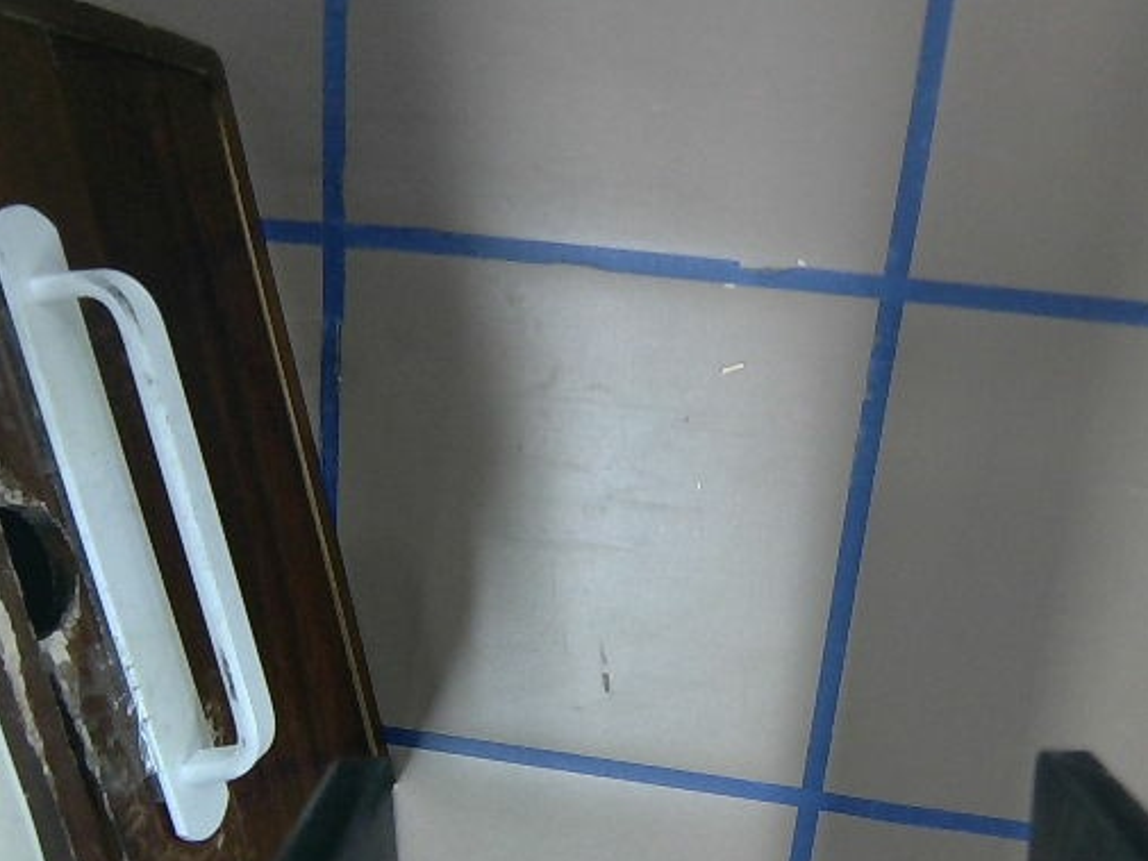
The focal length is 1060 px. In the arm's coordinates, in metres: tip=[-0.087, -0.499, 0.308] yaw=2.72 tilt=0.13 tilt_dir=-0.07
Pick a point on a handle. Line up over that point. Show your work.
Handle: pixel (194, 768)
Where the gripper would land: (762, 434)
Offset right in the image ≈ -0.175 m
Offset up in the image ≈ -0.083 m
Image right, in the arm's axes = (cos(yaw), sin(yaw)) = (cos(2.72), sin(2.72)) = (-0.912, 0.409)
Image up, in the arm's axes = (-sin(yaw), cos(yaw)) = (-0.409, -0.912)
Move = offset right · image right + offset up · image up = -0.175 · (-0.912, 0.409) + (-0.083) · (-0.409, -0.912) = (0.194, 0.004) m
Target = tip + move = (-0.087, -0.499) + (0.194, 0.004) = (0.107, -0.495) m
Length of the move = √(0.194² + 0.004²) = 0.194 m
Lined up before the move (within 0.02 m)? 0.194 ≥ 0.02, so no
